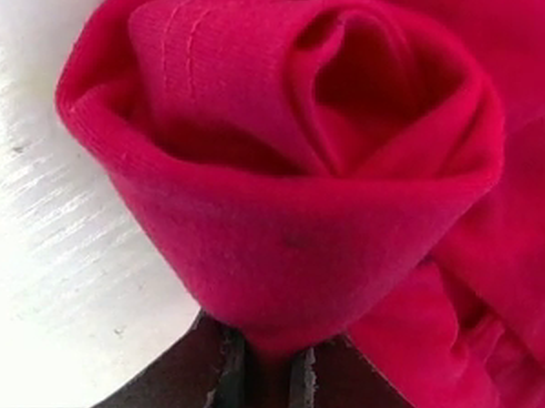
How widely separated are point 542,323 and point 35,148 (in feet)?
0.464

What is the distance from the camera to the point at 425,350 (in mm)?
179

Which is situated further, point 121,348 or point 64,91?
point 121,348

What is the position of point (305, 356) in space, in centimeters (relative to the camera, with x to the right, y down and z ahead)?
(0.5, 2.1, 10.0)

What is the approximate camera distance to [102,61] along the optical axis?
114 millimetres

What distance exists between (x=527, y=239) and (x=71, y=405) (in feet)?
0.400

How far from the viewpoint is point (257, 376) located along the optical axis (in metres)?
0.097

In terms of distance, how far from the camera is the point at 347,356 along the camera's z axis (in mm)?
100

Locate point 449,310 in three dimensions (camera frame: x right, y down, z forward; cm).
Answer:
(4.5, 2.7, 18.0)

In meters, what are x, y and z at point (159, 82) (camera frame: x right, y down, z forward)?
(-0.017, -0.018, 0.109)

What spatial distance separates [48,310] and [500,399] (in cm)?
13.6

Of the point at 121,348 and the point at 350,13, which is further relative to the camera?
the point at 121,348

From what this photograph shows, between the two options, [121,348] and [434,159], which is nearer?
[434,159]

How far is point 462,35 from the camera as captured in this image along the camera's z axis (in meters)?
0.130

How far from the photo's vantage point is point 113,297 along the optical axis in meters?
0.161

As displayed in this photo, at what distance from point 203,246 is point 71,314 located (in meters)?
0.063

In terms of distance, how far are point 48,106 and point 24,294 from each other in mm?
47

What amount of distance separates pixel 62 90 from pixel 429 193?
0.061 metres

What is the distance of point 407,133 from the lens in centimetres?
12.0

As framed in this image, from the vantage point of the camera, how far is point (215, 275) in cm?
11.3

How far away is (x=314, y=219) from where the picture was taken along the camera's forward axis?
10.7 centimetres
